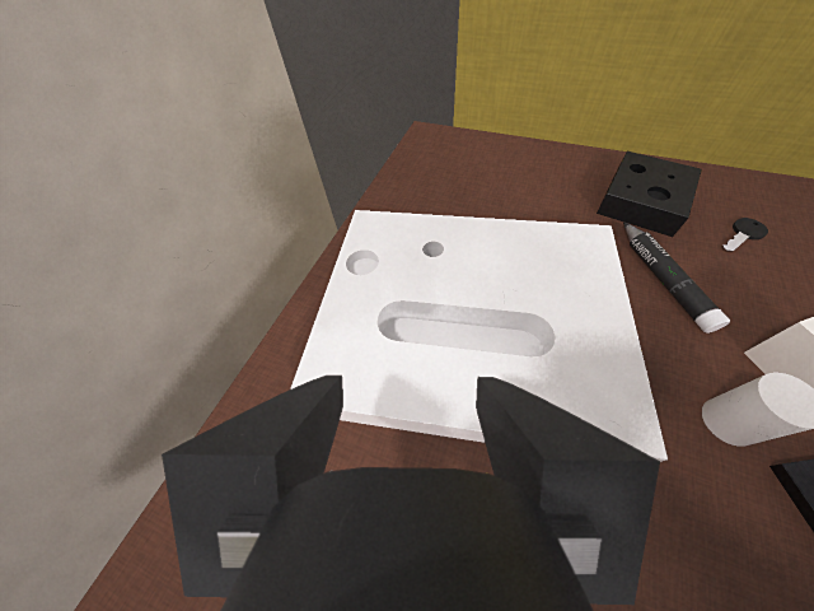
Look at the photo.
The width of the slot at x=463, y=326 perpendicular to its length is 3.3 cm.
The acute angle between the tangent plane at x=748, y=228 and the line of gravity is 89°.
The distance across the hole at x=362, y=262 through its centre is 2.7 cm.
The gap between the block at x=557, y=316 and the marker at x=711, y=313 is 2.3 cm.
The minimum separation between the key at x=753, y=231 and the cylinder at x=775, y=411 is 13.9 cm.
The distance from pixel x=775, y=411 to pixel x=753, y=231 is 20.3 cm.
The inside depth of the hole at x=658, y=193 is 0.4 cm.
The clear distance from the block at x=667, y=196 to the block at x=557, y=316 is 4.3 cm.
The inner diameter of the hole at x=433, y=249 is 1.7 cm.
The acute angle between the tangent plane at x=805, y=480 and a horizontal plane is 0°.
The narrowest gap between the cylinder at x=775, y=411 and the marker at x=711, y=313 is 4.7 cm.
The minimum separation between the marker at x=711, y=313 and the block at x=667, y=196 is 1.1 cm.
